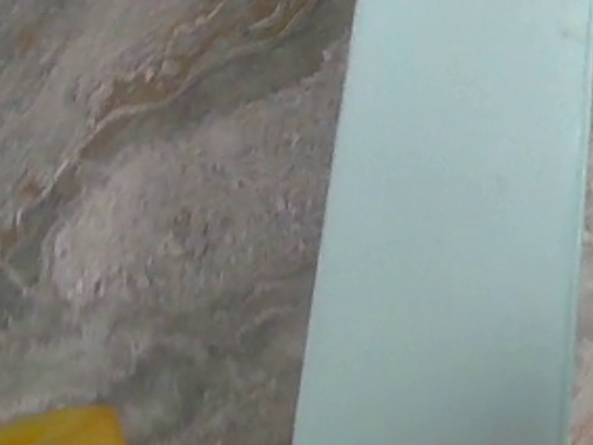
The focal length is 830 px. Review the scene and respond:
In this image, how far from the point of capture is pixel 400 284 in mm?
130

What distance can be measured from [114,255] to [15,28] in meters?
0.082

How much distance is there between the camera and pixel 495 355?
0.411ft

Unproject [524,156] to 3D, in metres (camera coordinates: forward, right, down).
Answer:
(0.128, 0.036, -0.010)

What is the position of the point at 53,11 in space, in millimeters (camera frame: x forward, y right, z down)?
(271, -76, -67)

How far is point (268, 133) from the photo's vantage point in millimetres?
249

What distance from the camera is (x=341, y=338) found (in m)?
0.132

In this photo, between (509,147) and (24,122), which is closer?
(509,147)

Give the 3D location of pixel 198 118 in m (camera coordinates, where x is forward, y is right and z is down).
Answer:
(0.255, -0.029, -0.032)

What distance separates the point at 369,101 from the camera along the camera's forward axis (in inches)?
5.35

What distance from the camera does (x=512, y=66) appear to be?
130 millimetres

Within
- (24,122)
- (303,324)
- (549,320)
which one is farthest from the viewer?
(24,122)

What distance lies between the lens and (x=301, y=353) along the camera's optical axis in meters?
0.238

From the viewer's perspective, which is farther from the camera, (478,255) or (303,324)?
(303,324)

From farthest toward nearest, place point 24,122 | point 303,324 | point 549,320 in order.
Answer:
point 24,122 > point 303,324 > point 549,320

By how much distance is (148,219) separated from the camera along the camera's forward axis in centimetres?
25.4

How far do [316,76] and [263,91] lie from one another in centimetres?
1.7

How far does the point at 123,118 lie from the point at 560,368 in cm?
17.4

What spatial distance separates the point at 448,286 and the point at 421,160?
0.068 ft

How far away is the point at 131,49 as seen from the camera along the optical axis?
26.3 centimetres

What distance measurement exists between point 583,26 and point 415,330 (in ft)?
0.185
